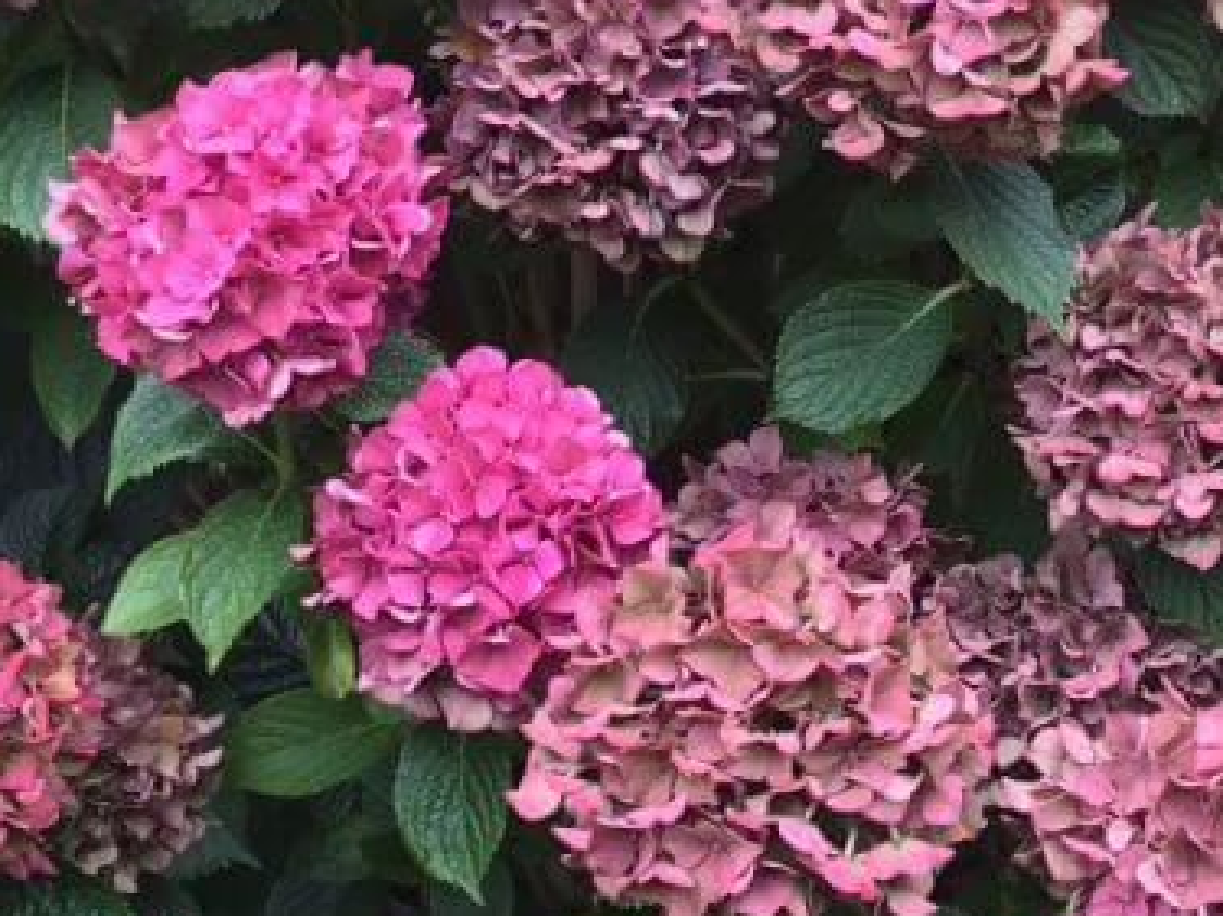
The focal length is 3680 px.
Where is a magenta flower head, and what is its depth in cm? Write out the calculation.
Pixel: (764, 735)
Edge pixels: (510, 806), (966, 676)
Size in pixels = √((966 - 510)² + (806 - 676)²) = 474 px
Real size ≈ 18.5 cm
Depth = focal length · real size / size in pixels = 3680 · 18.5 / 474 = 143.6 cm
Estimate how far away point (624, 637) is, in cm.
143.3
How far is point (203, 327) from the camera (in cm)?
143.2
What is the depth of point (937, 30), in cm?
144.5
